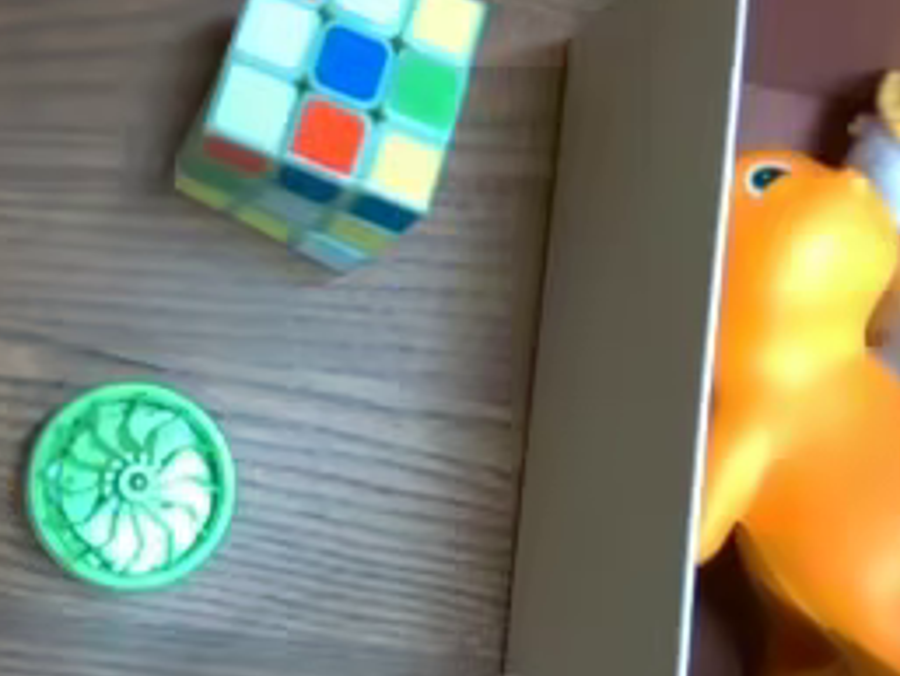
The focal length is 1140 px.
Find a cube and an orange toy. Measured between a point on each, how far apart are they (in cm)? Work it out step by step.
Cube: pixel (313, 152), depth ≈ 26.2 cm
Orange toy: pixel (852, 488), depth ≈ 27.9 cm
Gap across the image ≈ 15.4 cm
Depth gap = 27.9 − 26.2 = 1.7 cm
Straight-line distance = √(gap across the image² + depth gap²) = √(15.4² + 1.7²) = 15.5 cm
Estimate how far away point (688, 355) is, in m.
0.249
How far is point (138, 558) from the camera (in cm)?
28.1
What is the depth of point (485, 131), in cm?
33.3
